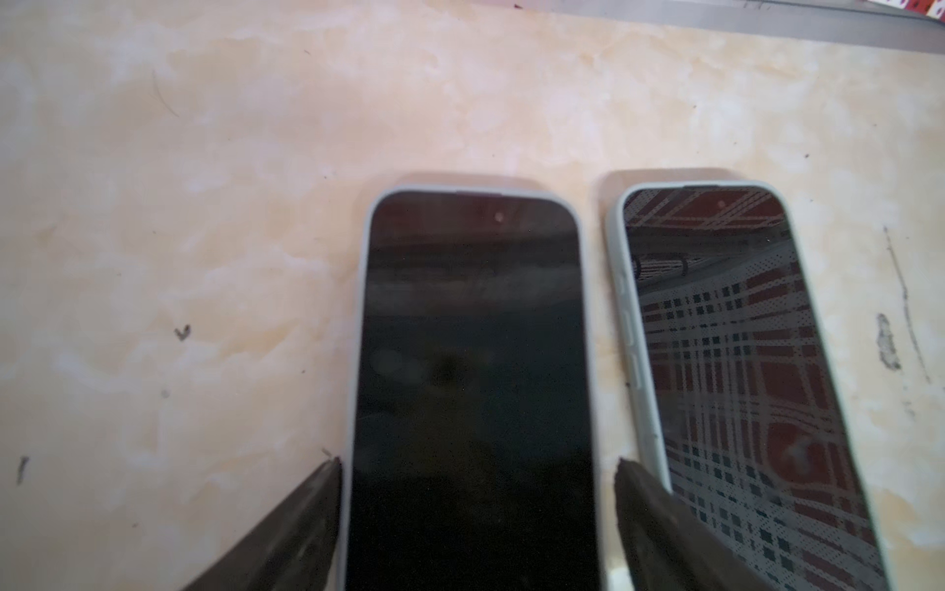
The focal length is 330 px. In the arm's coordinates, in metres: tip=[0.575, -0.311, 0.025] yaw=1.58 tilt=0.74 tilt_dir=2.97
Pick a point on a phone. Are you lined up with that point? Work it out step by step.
Phone: pixel (470, 493)
Where the gripper would land if lowered straight down: (477, 484)
Gap right in the image ≈ -0.002 m
Gap up in the image ≈ -0.001 m
Image right, in the arm's axes = (cos(yaw), sin(yaw)) = (cos(1.58), sin(1.58)) = (-0.009, 1.000)
Image up, in the arm's axes = (-sin(yaw), cos(yaw)) = (-1.000, -0.009)
Move = gap right × image right + gap up × image up = -0.002 × (-0.009, 1.000) + (-0.001) × (-1.000, -0.009) = (0.001, -0.002) m
New position = tip + move = (0.575, -0.311) + (0.001, -0.002) = (0.576, -0.313) m
Length of the move = √(0.001² + (-0.002)²) = 0.002 m
Lined up (within 0.02 m)? 0.002 < 0.02, so yes
